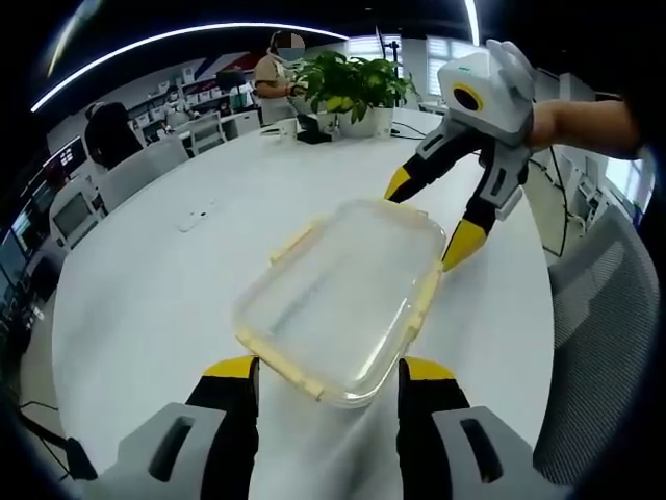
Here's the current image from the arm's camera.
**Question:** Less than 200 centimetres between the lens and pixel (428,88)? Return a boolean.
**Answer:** false

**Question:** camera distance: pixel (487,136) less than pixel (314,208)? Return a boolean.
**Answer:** true

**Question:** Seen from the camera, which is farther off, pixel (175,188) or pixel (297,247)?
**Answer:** pixel (175,188)

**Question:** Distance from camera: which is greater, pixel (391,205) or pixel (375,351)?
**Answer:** pixel (391,205)

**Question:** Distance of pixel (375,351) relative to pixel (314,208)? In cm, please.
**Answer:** about 25.8 centimetres

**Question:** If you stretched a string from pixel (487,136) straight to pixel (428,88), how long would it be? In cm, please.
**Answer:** about 541.9 centimetres

